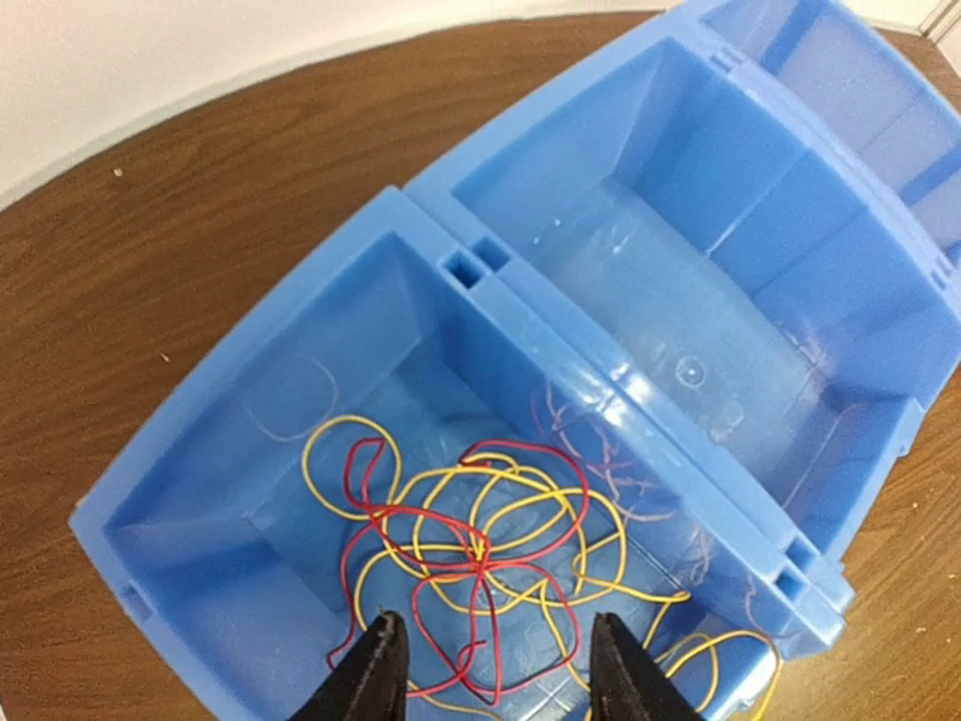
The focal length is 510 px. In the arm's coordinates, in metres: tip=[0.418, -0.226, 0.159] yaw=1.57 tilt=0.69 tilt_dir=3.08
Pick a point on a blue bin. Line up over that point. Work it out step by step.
Blue bin: pixel (679, 203)
Spot straight below the gripper: (483, 567)
Gap right in the picture: about 0.106 m
Gap up in the picture: about 0.188 m
Picture right, in the arm's axes = (cos(yaw), sin(yaw)) = (cos(1.57), sin(1.57)) = (0.001, 1.000)
Picture up, in the arm's axes = (-sin(yaw), cos(yaw)) = (-1.000, 0.001)
Move = gap right * picture right + gap up * picture up = 0.106 * (0.001, 1.000) + 0.188 * (-1.000, 0.001) = (-0.188, 0.106) m
Target = tip + move = (0.418, -0.226) + (-0.188, 0.106) = (0.230, -0.120) m
Distance to move = sqrt((-0.188)^2 + 0.106^2) = 0.216 m
Already lined up (within 0.02 m)? 0.216 >= 0.02, so no
